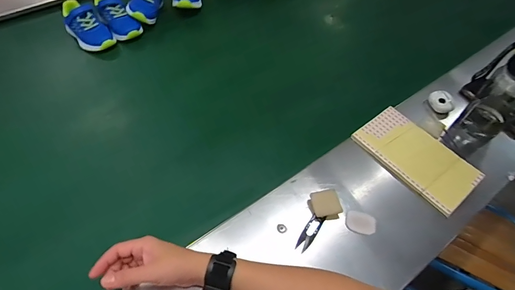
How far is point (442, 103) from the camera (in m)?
0.657
